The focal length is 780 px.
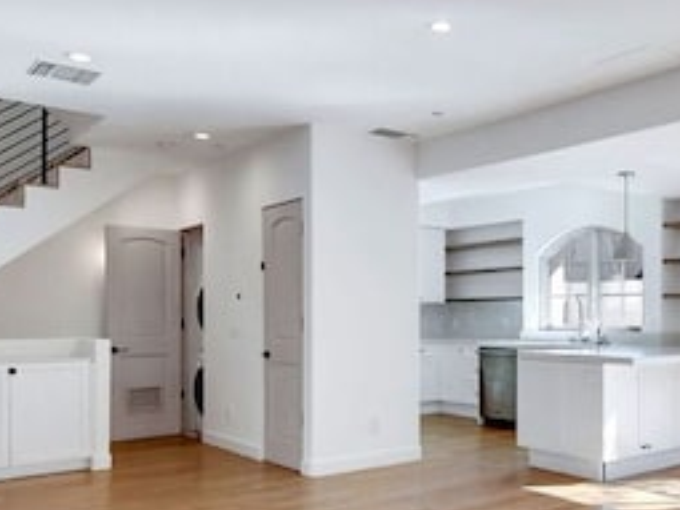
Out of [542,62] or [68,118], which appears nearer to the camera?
[542,62]

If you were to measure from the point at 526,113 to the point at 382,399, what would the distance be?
2.60m

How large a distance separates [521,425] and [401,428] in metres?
1.04

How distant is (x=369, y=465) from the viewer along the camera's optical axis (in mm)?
6360

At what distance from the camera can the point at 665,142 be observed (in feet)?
16.8

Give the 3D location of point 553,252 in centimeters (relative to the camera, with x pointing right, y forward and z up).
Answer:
(251, 891, 4)

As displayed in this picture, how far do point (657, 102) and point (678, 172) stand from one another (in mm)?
1709

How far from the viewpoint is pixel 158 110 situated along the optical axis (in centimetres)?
627

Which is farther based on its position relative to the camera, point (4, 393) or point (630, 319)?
point (630, 319)

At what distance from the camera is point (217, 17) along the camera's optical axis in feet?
14.0

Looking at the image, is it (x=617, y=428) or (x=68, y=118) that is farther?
(x=68, y=118)

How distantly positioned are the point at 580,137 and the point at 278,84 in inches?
79.7

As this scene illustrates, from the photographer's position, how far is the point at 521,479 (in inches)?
224

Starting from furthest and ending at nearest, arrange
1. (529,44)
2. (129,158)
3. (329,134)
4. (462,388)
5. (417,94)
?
(462,388) → (129,158) → (329,134) → (417,94) → (529,44)

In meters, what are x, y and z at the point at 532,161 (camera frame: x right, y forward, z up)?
(1.49, 5.91, 0.72)

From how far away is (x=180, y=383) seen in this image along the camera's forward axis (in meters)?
8.68

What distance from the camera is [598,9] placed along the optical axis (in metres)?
3.74

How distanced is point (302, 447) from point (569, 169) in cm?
307

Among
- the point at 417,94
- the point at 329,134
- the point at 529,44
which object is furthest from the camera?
the point at 329,134

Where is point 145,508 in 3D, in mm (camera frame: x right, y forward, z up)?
(-1194, 5339, -1641)

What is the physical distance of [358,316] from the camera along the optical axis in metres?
6.49

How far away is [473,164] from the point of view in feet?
20.6

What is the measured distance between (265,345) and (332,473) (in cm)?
135
